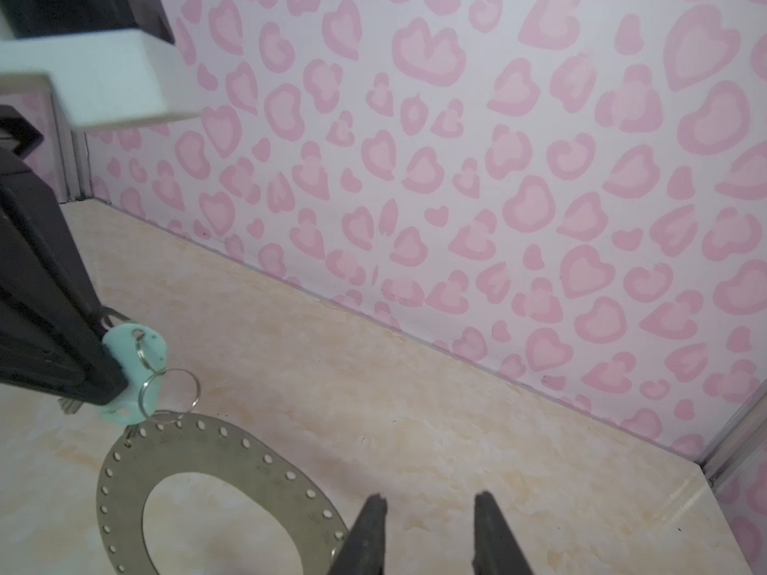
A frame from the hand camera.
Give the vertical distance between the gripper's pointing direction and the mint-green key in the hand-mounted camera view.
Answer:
Up: 0.8 cm
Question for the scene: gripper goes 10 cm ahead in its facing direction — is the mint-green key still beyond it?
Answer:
Nope
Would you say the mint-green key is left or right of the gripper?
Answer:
Left
